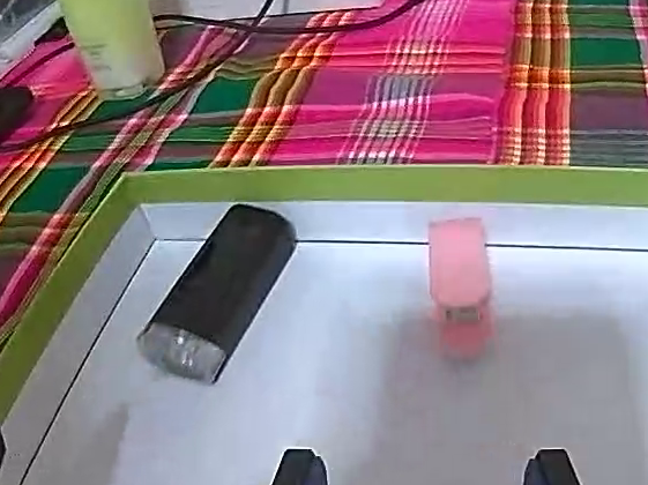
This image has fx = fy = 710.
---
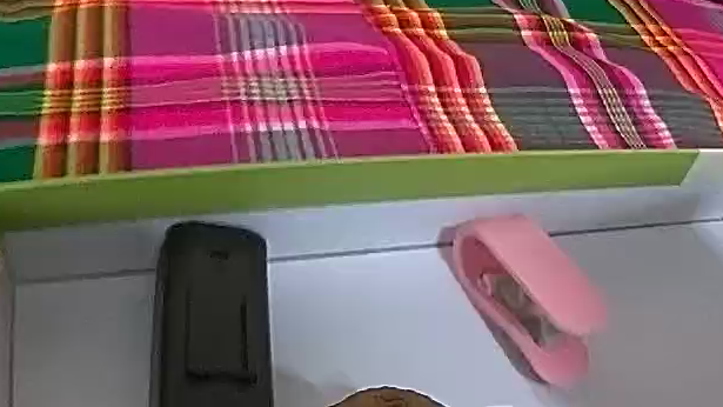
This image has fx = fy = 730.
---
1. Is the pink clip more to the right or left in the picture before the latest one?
right
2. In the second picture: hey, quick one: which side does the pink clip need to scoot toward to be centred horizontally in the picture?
left
